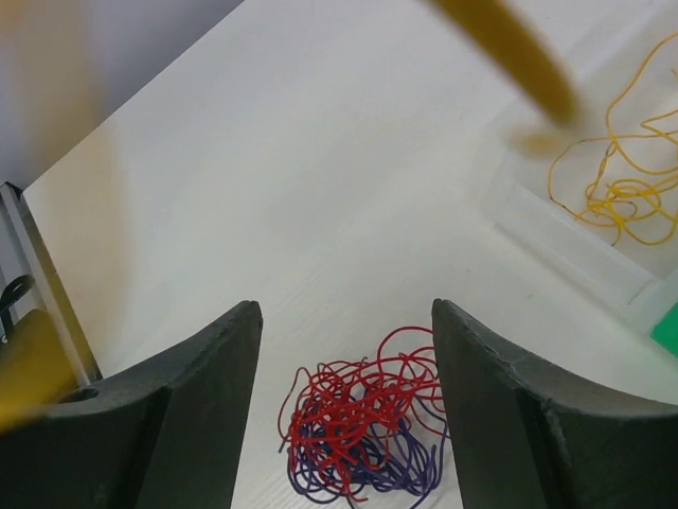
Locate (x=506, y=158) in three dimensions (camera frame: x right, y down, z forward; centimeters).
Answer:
(10.3, -5.9, 27.9)

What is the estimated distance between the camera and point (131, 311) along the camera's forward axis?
1.314 ft

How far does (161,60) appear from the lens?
0.577 m

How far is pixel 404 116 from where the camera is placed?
0.391 metres

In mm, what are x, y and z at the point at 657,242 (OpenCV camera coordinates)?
(196, -7, 275)

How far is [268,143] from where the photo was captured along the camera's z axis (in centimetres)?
43.1

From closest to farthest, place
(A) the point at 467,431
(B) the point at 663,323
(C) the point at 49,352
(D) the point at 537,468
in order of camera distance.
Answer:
(D) the point at 537,468, (A) the point at 467,431, (B) the point at 663,323, (C) the point at 49,352

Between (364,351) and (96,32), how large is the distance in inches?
18.68

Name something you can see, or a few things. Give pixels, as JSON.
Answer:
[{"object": "yellow cable", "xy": [643, 180]}, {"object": "clear tray", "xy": [549, 227]}, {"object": "blurred yellow strand", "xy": [510, 54]}, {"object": "red cable", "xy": [357, 407]}, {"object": "blue-purple cable", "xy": [369, 480]}]

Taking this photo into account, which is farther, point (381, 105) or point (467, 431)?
point (381, 105)

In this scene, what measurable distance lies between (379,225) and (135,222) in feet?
0.812

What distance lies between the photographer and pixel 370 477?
0.853ft

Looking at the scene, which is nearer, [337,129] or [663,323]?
[663,323]

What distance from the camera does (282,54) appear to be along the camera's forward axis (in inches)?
18.89

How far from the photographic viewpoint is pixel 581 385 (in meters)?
0.079

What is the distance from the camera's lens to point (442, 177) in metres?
0.353

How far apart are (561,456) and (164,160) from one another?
477mm

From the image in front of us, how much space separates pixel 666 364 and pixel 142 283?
1.294ft
